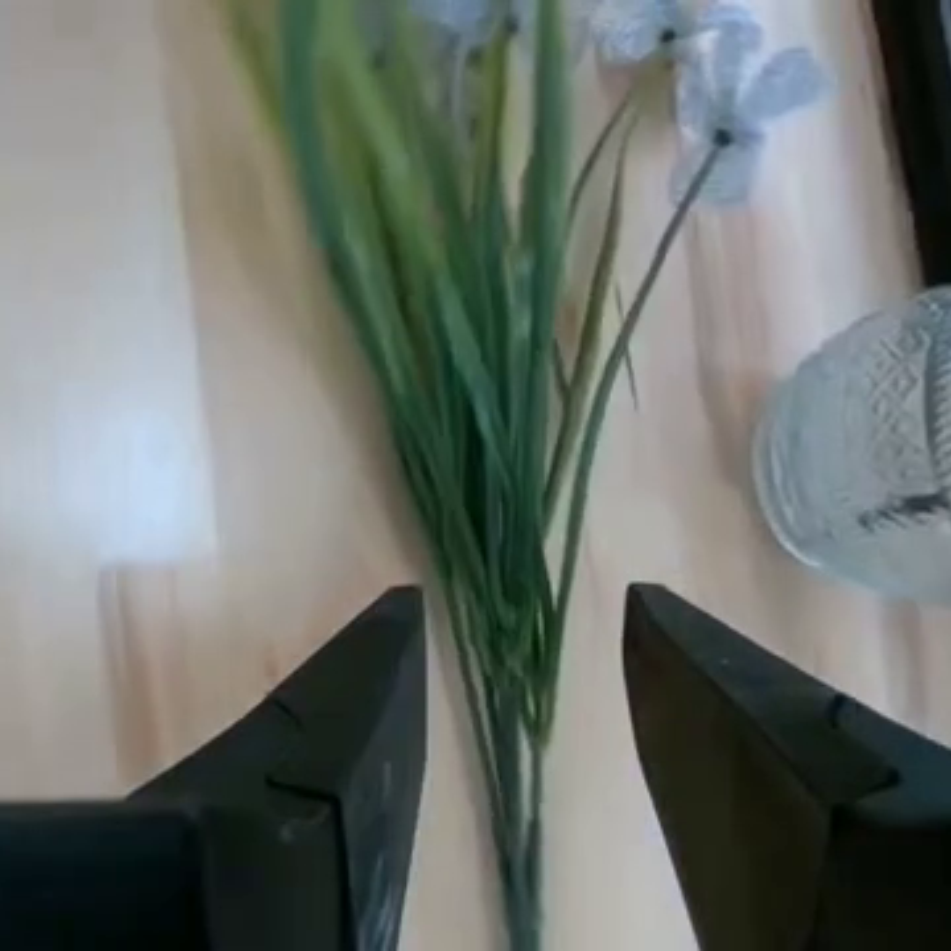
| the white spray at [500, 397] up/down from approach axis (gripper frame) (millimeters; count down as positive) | -11 |
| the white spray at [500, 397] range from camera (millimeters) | 173 |
